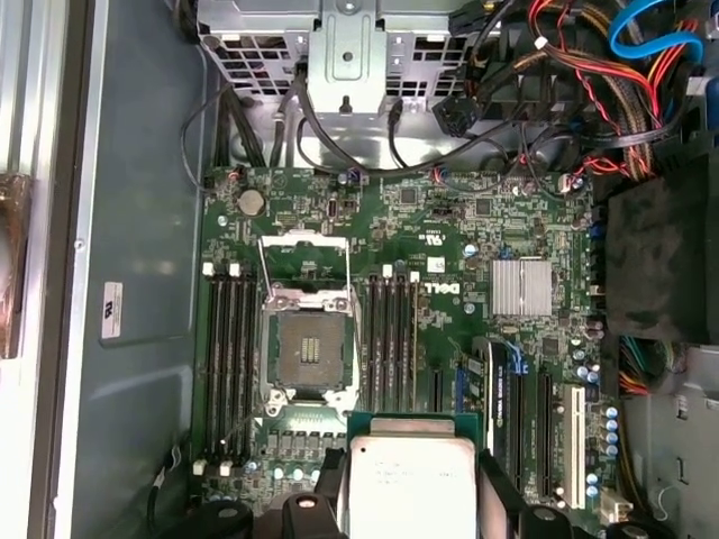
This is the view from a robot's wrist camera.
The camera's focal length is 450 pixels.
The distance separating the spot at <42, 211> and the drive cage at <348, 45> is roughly 30.9 cm.
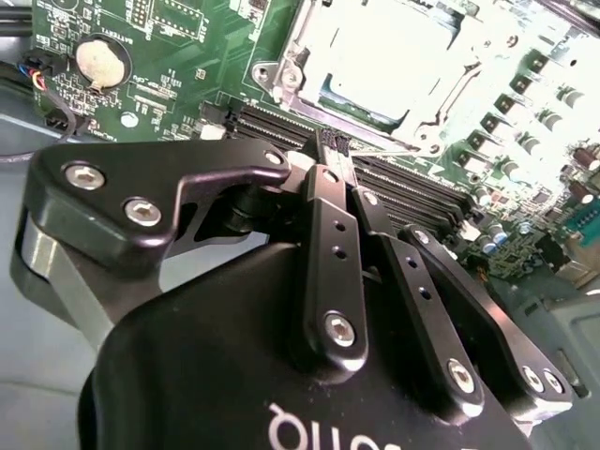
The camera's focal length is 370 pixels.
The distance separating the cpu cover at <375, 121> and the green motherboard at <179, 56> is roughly 9.4 cm.
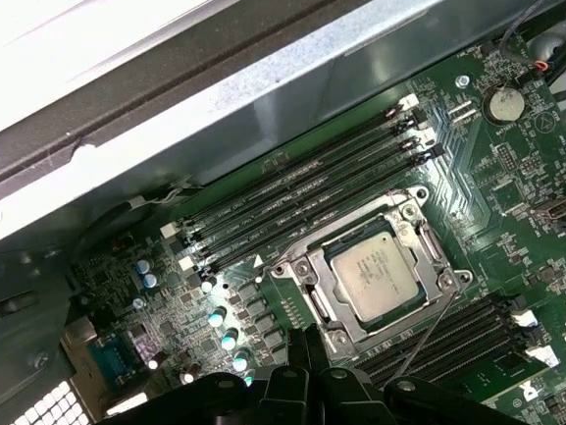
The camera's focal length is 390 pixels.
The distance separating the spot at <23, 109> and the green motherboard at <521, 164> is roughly 24.4 cm.
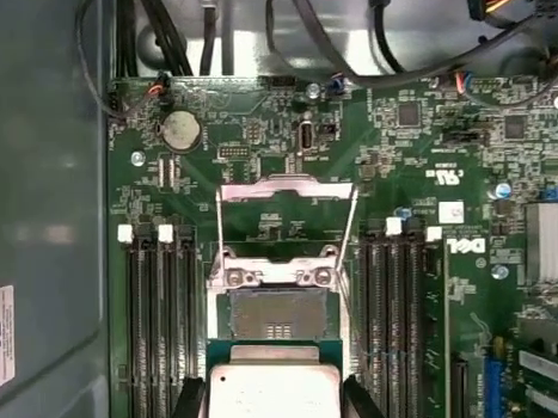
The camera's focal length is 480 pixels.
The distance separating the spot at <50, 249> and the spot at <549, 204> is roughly 24.7 cm.
